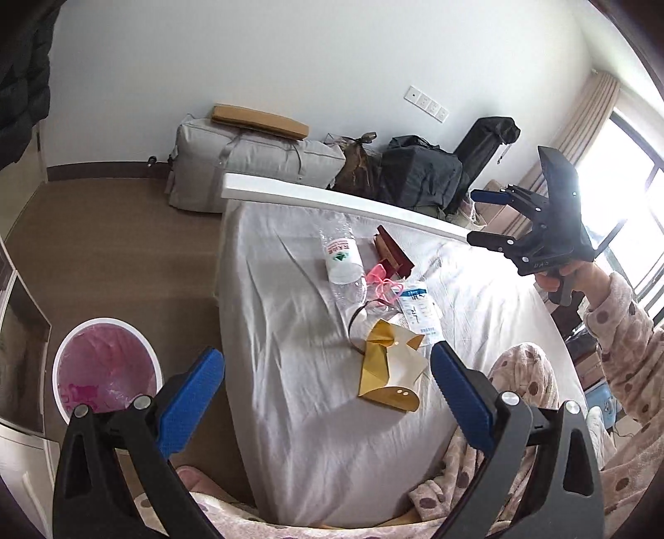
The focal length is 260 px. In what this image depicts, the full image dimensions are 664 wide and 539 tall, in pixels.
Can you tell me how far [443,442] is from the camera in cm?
33.4

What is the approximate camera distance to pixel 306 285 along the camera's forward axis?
0.431 meters

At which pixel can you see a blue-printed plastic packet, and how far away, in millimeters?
[418, 309], 502 millimeters

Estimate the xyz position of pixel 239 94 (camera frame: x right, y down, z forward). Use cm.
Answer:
(-39.6, -81.7, 87.2)

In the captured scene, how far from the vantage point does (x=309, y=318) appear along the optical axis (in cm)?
39.3

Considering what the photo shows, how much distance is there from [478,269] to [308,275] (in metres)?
0.669

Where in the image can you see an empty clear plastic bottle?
(342, 260)

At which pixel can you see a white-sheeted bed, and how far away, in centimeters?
(291, 414), 28.5 centimeters

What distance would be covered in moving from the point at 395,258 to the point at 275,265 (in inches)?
9.87

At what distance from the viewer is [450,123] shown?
1245 millimetres

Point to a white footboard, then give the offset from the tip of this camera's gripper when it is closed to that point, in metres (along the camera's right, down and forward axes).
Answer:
[333, 199], offset (0.012, -0.223, 0.467)

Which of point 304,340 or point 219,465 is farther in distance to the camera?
point 219,465

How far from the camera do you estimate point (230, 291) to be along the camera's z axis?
0.375m

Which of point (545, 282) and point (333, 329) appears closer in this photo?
point (545, 282)

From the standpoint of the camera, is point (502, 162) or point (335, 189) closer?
point (335, 189)

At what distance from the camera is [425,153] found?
1159 mm

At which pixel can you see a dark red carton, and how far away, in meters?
[391, 253], 0.532 meters

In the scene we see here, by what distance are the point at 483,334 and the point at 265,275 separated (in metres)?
0.556

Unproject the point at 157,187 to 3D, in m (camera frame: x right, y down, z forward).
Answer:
(-0.850, -0.450, 1.002)

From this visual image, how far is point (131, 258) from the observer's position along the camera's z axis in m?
0.746

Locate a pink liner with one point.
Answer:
(105,368)

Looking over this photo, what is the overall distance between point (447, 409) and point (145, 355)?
0.582 metres

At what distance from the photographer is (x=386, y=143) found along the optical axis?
1288 mm
